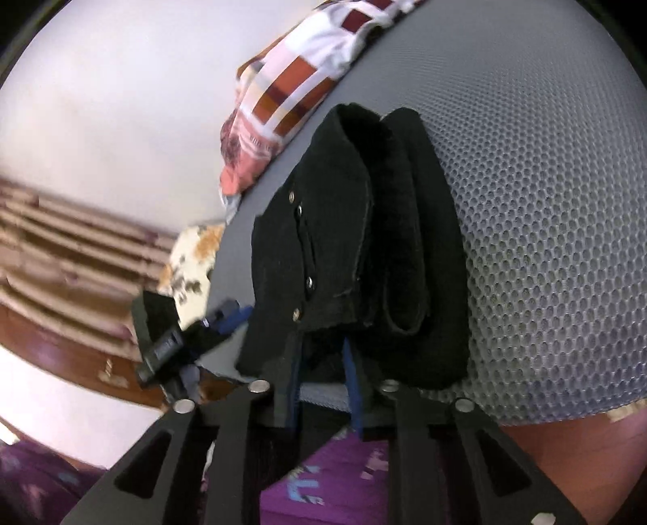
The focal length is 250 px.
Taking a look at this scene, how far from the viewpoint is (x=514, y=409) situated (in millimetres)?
81

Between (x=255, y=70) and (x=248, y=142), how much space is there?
0.609ft

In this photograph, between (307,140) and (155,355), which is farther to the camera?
(307,140)

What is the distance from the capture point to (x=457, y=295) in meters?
0.122

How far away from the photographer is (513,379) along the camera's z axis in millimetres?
88

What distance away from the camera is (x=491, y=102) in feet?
0.388

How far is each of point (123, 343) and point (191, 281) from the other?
597 millimetres

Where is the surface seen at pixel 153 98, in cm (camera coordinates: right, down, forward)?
(-51.6, -53.9, 48.8)

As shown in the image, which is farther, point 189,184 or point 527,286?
point 189,184

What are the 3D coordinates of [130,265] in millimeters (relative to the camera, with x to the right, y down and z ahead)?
(-1006, -48, 1037)

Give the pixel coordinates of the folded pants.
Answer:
[364, 242]

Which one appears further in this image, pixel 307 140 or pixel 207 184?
pixel 207 184

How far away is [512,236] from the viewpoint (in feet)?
0.341

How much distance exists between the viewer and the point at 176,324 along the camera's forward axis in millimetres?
308

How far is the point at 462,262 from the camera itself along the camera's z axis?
0.127m

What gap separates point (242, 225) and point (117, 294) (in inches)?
37.73

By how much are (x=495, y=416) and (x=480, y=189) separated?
129 mm

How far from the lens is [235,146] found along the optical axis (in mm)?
566
